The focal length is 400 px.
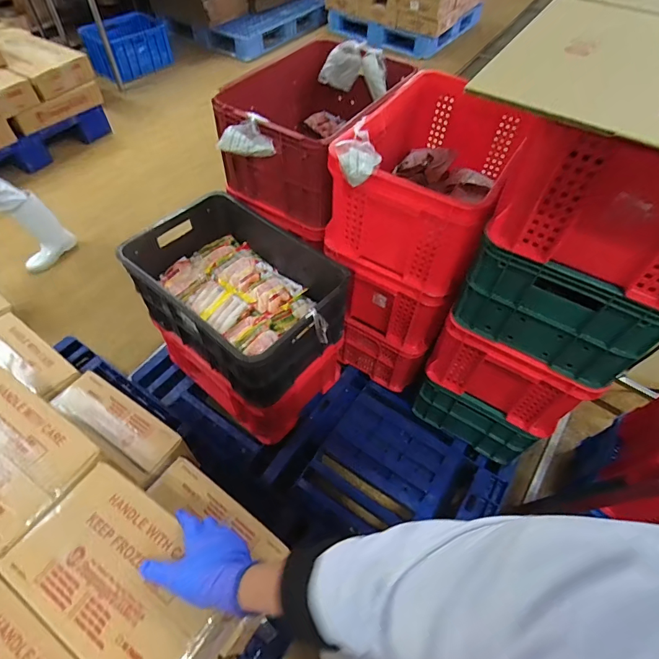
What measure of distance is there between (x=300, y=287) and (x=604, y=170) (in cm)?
74.4

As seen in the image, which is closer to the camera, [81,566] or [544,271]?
[81,566]

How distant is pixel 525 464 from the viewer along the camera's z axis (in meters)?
1.37

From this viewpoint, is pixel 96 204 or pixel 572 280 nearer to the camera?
pixel 572 280

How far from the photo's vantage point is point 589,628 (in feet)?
0.49

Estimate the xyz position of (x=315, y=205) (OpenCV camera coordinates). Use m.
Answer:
(-0.035, -0.310, 0.998)

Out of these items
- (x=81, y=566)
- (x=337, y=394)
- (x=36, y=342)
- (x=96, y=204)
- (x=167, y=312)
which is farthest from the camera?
(x=96, y=204)

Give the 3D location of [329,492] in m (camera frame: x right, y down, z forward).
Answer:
(-0.001, 0.479, 1.172)

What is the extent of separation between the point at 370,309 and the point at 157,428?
2.024 feet

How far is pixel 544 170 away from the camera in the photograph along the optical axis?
56.5cm

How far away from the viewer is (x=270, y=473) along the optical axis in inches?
45.31

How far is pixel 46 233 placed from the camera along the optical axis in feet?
5.68

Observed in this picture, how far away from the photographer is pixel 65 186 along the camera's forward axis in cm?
217.5

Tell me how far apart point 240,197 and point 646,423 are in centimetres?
127.3

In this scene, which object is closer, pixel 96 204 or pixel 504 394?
pixel 504 394

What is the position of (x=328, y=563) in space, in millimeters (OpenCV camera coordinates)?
(-1, 211, 359)

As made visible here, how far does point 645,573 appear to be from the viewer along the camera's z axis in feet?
0.48

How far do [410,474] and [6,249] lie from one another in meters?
1.98

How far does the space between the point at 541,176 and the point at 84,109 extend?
257.2cm

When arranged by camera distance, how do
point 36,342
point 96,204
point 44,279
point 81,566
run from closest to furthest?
point 81,566, point 36,342, point 44,279, point 96,204

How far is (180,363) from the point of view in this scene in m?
1.30

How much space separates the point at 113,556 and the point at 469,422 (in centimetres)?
92.3

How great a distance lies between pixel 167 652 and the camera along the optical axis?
18.03 inches
